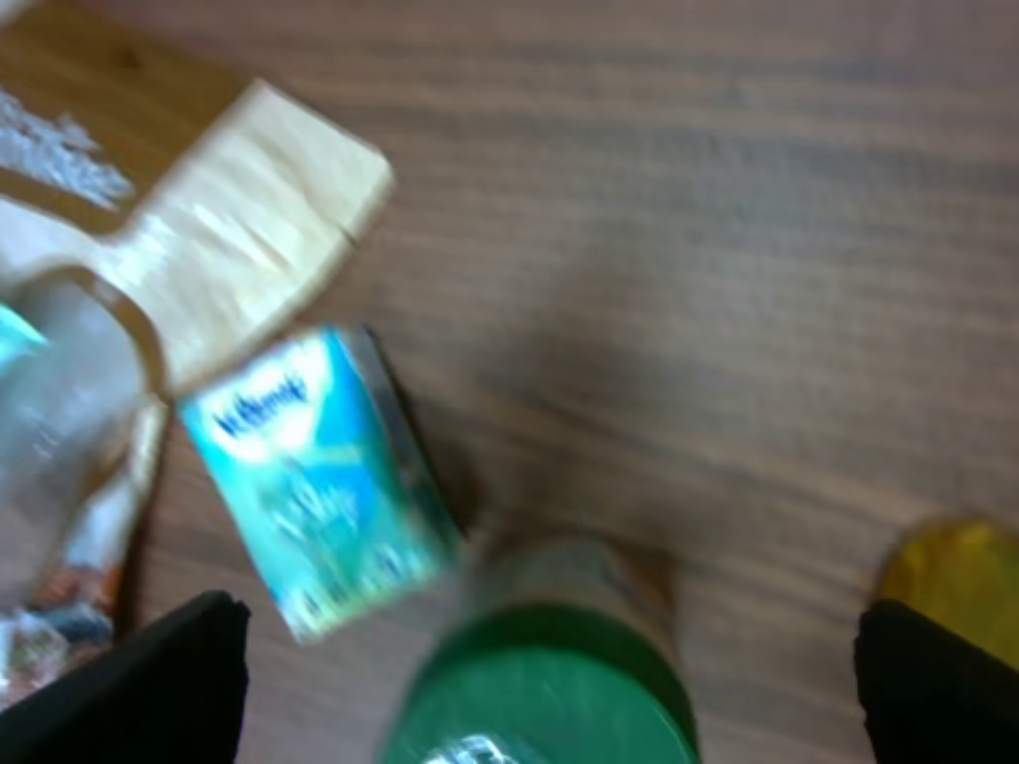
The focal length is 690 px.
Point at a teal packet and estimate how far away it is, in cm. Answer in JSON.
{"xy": [300, 431], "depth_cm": 18.8}
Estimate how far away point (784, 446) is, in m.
0.21
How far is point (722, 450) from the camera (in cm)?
20.9
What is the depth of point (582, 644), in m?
0.13
